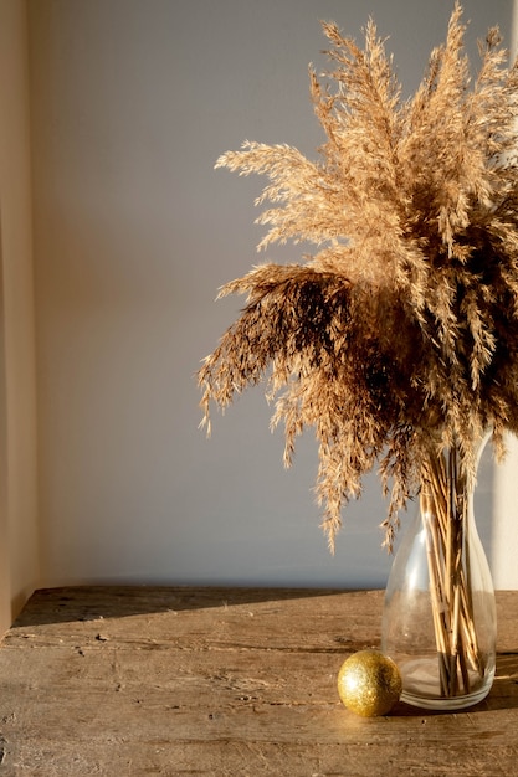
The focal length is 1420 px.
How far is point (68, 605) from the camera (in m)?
1.591
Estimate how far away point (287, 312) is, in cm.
124.0
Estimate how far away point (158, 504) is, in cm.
169.9
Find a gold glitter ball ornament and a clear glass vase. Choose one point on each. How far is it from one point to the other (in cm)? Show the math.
Gold glitter ball ornament: pixel (369, 683), depth ≈ 128.7 cm
Clear glass vase: pixel (441, 595), depth ≈ 131.8 cm
Difference across the image ≈ 10.2 cm
Depth difference = 131.8 - 128.7 = 3.1 cm
Total distance = √(difference across the image² + depth difference²) = √(10.2² + 3.1²) = 10.7 cm
